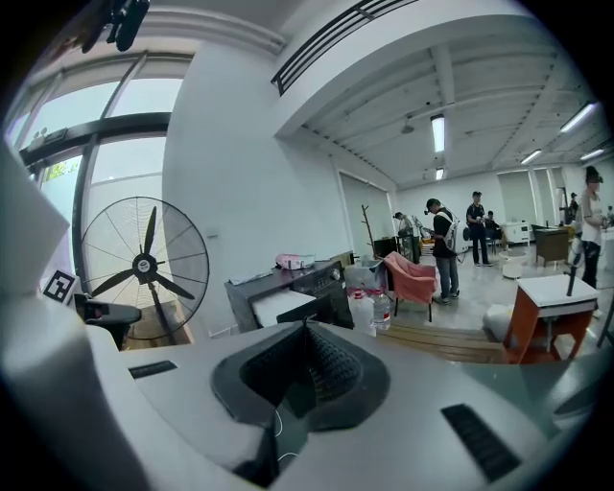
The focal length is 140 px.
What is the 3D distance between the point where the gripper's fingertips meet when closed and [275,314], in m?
0.357

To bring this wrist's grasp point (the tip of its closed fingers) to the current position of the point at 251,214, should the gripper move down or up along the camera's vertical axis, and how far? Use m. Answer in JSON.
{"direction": "up", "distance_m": 0.365}

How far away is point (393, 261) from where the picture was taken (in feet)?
6.401

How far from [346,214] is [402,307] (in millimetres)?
1749

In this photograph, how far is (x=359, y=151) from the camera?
101.32 inches

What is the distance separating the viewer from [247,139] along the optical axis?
127.9 centimetres

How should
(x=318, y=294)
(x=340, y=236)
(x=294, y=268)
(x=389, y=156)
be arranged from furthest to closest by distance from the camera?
1. (x=389, y=156)
2. (x=340, y=236)
3. (x=294, y=268)
4. (x=318, y=294)

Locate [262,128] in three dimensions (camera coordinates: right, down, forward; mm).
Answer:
(-563, -1434, 1403)

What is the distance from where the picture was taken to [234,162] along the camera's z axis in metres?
1.185

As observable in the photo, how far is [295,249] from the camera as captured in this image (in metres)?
1.601

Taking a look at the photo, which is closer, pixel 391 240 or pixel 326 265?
pixel 326 265

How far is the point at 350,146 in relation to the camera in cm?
236.6

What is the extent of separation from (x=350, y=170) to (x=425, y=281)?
96.57 inches

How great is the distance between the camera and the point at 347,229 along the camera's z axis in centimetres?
235.5

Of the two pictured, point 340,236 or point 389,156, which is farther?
point 389,156

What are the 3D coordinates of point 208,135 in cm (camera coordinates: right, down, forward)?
(-94.7, -105.4, 99.7)

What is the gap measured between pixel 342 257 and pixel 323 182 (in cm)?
116.8

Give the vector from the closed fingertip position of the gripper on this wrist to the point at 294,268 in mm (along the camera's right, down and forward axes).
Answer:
(-86, 77, 759)

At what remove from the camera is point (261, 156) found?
1.388m

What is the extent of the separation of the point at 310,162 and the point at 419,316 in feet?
8.535

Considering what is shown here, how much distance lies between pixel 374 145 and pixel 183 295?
11.376 feet

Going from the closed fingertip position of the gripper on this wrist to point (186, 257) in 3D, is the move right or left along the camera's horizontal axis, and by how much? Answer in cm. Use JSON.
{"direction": "left", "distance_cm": 74.2}

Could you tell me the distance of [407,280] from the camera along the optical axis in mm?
1624

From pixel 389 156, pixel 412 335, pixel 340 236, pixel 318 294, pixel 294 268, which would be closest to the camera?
pixel 318 294

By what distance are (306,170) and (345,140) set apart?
112.6cm

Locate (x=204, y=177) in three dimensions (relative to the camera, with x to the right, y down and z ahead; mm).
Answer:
(-887, -592, 1005)

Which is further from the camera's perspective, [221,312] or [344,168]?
[344,168]
